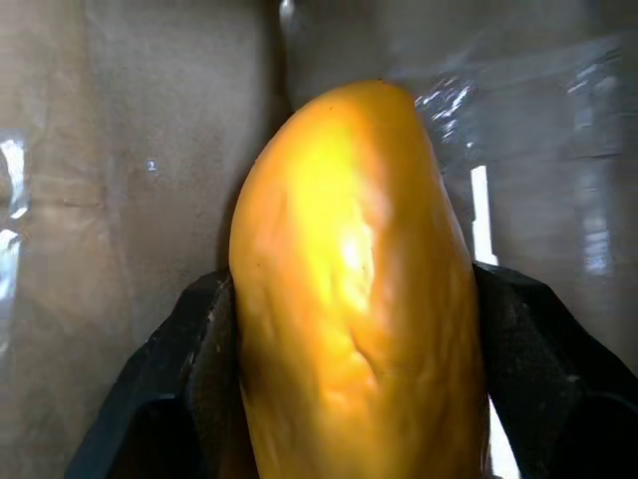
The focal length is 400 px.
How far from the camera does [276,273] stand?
0.072m

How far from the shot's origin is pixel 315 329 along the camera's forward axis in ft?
0.223

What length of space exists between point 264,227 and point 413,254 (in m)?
0.028

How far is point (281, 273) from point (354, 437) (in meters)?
0.030

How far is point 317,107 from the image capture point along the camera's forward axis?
0.258 ft

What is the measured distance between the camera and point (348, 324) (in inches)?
2.58

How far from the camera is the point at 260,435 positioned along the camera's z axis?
77 mm

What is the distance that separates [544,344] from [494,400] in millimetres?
21

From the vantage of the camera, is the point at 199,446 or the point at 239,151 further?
the point at 239,151

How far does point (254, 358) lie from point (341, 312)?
2.3cm

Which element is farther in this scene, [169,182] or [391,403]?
[169,182]

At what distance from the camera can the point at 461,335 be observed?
0.072 metres

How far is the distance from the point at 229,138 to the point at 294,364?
0.059 meters

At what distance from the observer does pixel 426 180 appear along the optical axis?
2.87 inches

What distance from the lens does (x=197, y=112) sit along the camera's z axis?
3.73 inches

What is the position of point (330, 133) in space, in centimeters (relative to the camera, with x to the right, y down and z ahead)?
(0.3, -1.9, 7.2)

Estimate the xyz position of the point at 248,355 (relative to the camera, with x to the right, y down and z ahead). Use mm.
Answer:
(-13, 24, 79)

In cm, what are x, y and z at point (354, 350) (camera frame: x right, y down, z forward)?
(0.7, 1.9, 6.5)

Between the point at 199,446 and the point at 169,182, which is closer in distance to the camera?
the point at 199,446

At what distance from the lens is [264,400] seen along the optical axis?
0.248 ft

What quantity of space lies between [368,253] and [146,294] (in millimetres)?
48
